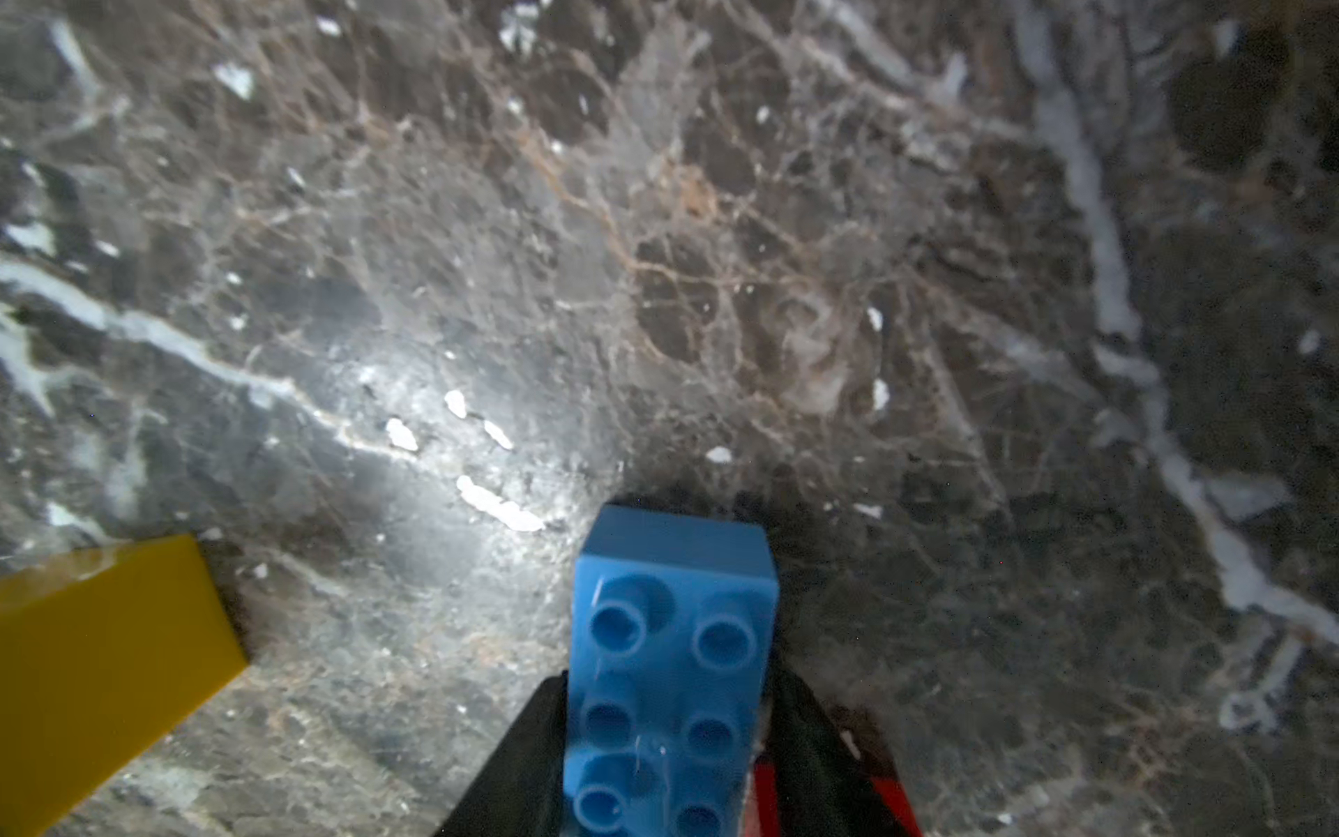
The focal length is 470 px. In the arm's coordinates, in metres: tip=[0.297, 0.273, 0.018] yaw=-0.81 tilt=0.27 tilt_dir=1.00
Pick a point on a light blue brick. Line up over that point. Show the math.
Light blue brick: at (671, 652)
Spot straight below the gripper: (665, 698)
Gap right in the picture ≈ 0.002 m
Gap up in the picture ≈ 0.018 m
Picture right, in the arm's axes = (cos(yaw), sin(yaw)) = (cos(-0.81), sin(-0.81)) = (0.689, -0.724)
Picture up, in the arm's axes = (-sin(yaw), cos(yaw)) = (0.724, 0.689)
Move = gap right × picture right + gap up × picture up = 0.002 × (0.689, -0.724) + 0.018 × (0.724, 0.689) = (0.014, 0.011) m
Target = tip + move = (0.297, 0.273) + (0.014, 0.011) = (0.311, 0.284) m
Length of the move = √(0.014² + 0.011²) = 0.018 m
Lined up to begin with (within 0.02 m)? 0.018 < 0.02, so yes
